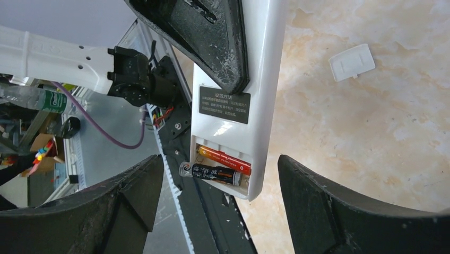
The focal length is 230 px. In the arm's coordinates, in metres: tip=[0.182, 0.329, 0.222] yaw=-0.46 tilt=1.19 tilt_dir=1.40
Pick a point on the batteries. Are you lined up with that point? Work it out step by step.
Batteries: pixel (213, 173)
Going straight down, the gripper lands at: (219, 160)
Gap right in the image: about -0.004 m
Gap up in the image: about -0.008 m
Image right, in the arm's axes = (cos(yaw), sin(yaw)) = (cos(-0.46), sin(-0.46)) = (0.896, -0.444)
Image up, in the arm's axes = (-sin(yaw), cos(yaw)) = (0.444, 0.896)
Move = gap right * image right + gap up * image up = -0.004 * (0.896, -0.444) + (-0.008) * (0.444, 0.896) = (-0.007, -0.005) m
Goal = tip + move = (0.182, 0.329) + (-0.007, -0.005) = (0.175, 0.324) m
Distance to move = sqrt((-0.007)^2 + (-0.005)^2) = 0.009 m
Lined up (within 0.02 m)? 0.009 < 0.02, so yes
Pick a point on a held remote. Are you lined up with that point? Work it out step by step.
Held remote: pixel (265, 79)
Going straight down, the gripper lands at: (219, 160)
Gap right in the image: about 0.044 m
Gap up in the image: about 0.037 m
Image right, in the arm's axes = (cos(yaw), sin(yaw)) = (cos(-0.46), sin(-0.46)) = (0.896, -0.444)
Image up, in the arm's axes = (-sin(yaw), cos(yaw)) = (0.444, 0.896)
Move = gap right * image right + gap up * image up = 0.044 * (0.896, -0.444) + 0.037 * (0.444, 0.896) = (0.056, 0.014) m
Goal = tip + move = (0.182, 0.329) + (0.056, 0.014) = (0.238, 0.343) m
Distance to move = sqrt(0.056^2 + 0.014^2) = 0.058 m
Lined up (within 0.02 m)? 0.058 >= 0.02, so no
